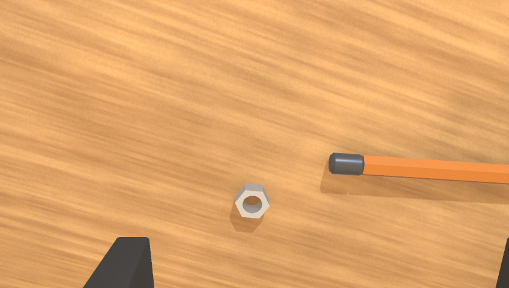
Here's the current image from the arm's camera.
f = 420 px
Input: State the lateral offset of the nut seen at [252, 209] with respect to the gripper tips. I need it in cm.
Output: left: 1.7 centimetres
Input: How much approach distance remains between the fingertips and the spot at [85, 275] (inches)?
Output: 3.3 inches
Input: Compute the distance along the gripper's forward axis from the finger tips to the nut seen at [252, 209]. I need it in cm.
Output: 8.2 centimetres
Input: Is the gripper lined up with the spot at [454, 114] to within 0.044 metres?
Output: nope
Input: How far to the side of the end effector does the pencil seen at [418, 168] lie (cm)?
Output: right: 5.0 centimetres
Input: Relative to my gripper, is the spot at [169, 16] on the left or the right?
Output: left
